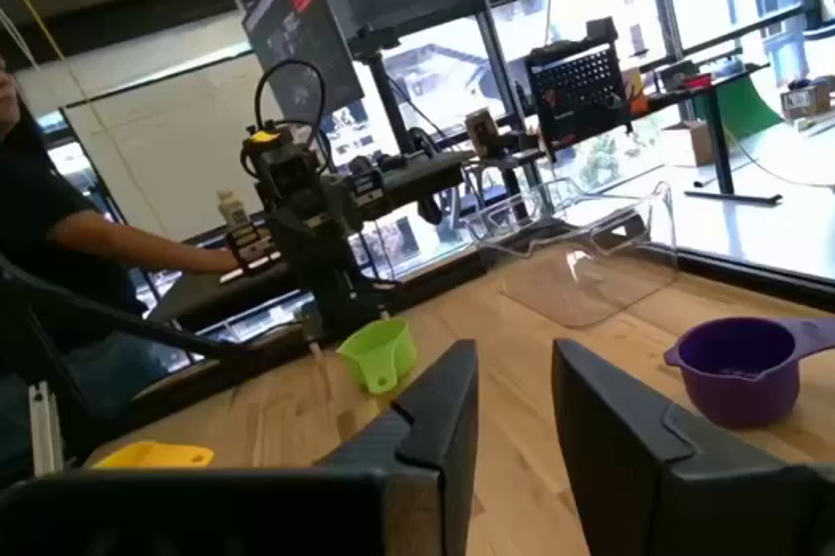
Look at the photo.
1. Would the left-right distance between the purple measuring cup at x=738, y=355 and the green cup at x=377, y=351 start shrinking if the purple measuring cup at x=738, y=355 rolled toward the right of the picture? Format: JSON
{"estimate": "no"}
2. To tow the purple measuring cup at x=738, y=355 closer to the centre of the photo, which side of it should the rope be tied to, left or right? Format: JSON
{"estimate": "left"}
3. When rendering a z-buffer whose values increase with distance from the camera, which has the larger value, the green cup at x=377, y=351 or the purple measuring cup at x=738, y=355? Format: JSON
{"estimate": "the green cup"}
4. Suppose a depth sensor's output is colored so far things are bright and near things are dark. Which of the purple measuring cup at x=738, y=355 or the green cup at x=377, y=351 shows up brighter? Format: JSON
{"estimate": "the green cup"}
